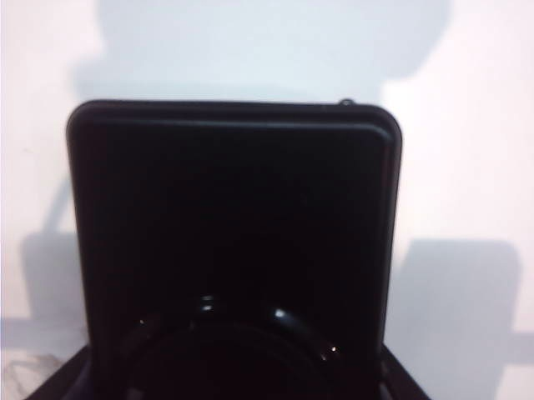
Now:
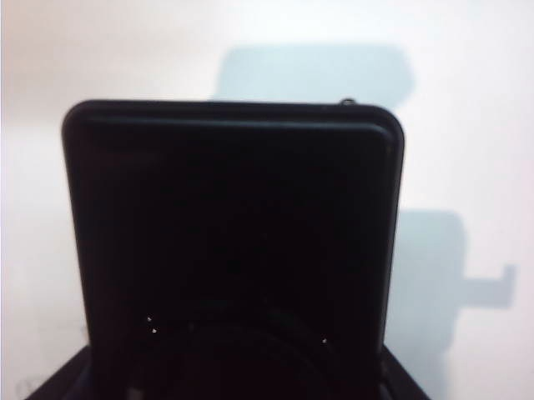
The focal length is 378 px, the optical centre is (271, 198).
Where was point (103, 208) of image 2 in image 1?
on the gripper
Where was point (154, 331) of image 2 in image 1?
moved
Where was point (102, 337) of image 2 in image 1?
on the gripper
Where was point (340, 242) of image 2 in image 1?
moved
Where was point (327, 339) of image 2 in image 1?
moved
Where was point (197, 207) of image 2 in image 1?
moved
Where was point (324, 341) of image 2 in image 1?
moved
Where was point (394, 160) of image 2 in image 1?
on the gripper
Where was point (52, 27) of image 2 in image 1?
out of view
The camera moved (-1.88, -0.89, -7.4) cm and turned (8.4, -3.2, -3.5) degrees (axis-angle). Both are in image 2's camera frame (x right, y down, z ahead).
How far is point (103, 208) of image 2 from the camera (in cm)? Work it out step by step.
Same point in image 1: it moves with the camera, so can't triangulate
Depth by eye ≈ 7.8 cm
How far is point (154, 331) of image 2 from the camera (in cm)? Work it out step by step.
Same point in image 1: it moved, so can't triangulate
Depth by eye ≈ 8.4 cm
